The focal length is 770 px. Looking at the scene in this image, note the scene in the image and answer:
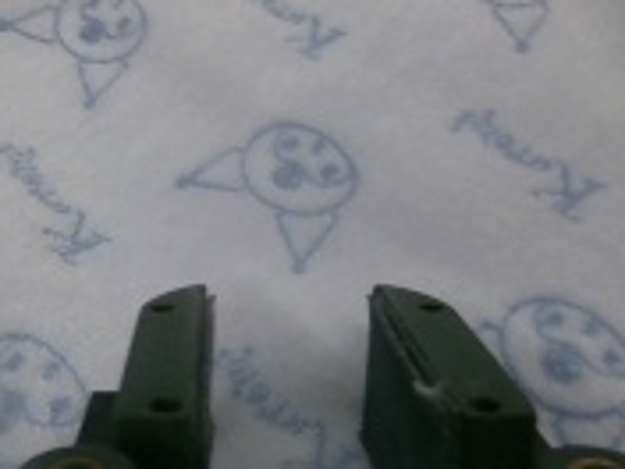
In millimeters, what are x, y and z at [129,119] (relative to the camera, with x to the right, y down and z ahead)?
(-36, -23, 152)

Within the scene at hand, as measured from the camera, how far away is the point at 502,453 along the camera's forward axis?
0.244 ft

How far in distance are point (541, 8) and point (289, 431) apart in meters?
0.103

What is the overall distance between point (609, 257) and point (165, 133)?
0.267 feet

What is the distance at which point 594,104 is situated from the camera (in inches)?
5.92

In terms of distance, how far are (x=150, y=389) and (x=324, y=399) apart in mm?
42

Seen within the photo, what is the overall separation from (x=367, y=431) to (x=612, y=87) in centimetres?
8.7

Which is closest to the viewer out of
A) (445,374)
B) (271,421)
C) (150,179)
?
(445,374)

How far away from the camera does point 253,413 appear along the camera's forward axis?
4.45 inches

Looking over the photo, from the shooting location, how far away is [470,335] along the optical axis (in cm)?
9.0

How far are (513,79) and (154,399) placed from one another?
107 mm

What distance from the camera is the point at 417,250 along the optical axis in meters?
0.132

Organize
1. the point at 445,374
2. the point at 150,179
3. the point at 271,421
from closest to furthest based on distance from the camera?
the point at 445,374 < the point at 271,421 < the point at 150,179

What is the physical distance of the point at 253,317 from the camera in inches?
4.87

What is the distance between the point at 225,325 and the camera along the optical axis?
0.406 feet

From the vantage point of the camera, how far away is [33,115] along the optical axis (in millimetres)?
154

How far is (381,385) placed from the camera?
0.095 meters

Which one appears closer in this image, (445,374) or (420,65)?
(445,374)

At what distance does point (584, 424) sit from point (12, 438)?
0.274 ft

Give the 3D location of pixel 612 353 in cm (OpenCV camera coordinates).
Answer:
(4.4, 1.8, 11.8)

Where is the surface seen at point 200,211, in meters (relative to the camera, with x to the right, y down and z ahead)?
(-0.020, -0.004, 0.138)

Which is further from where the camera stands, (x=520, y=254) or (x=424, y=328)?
(x=520, y=254)
